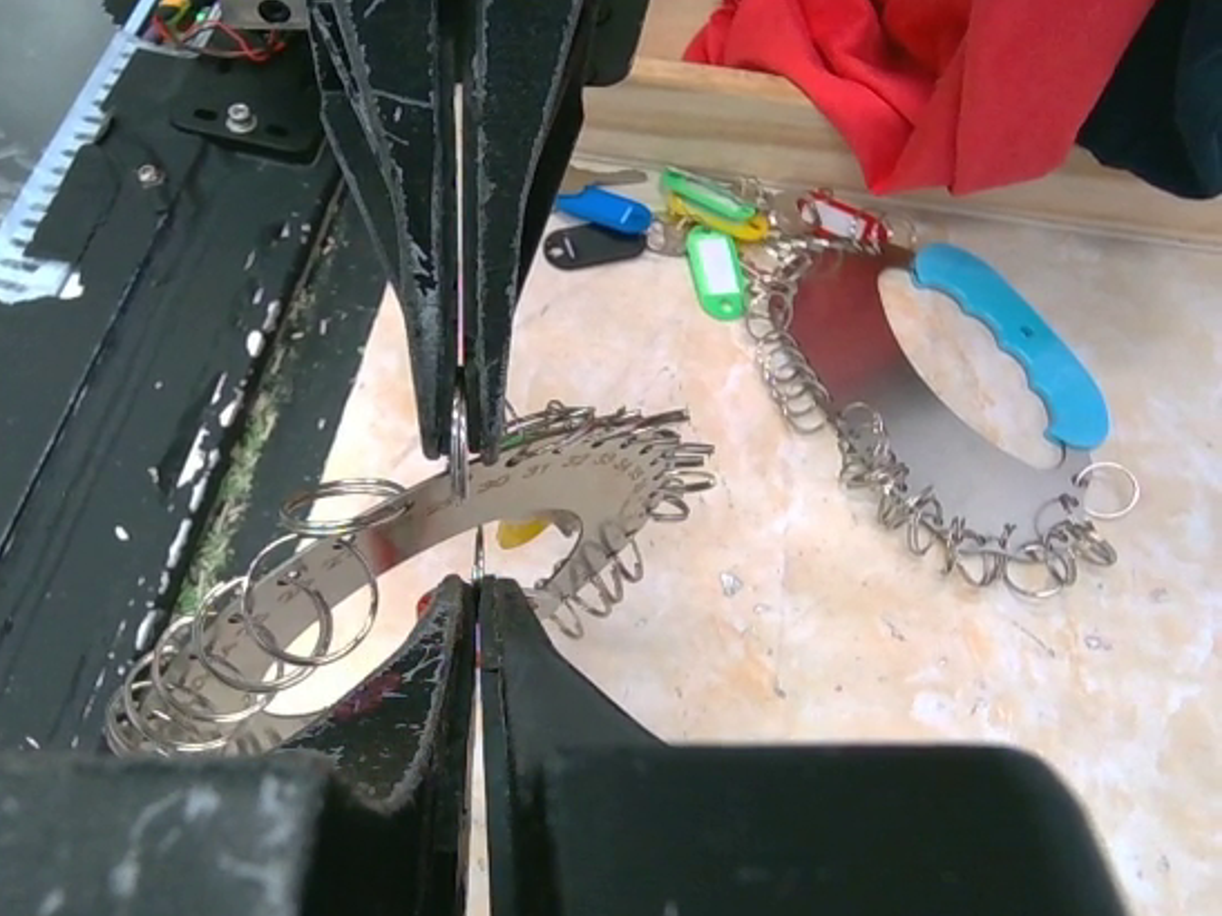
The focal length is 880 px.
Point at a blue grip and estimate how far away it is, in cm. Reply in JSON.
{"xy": [946, 269], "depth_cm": 40.5}
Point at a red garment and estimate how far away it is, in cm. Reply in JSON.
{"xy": [957, 56], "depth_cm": 32.4}
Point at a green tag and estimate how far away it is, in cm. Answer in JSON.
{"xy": [718, 275], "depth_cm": 39.3}
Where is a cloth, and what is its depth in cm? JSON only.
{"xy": [1156, 123], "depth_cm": 31.8}
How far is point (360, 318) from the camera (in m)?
0.389
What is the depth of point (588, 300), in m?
0.389
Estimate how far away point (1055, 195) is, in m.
0.408
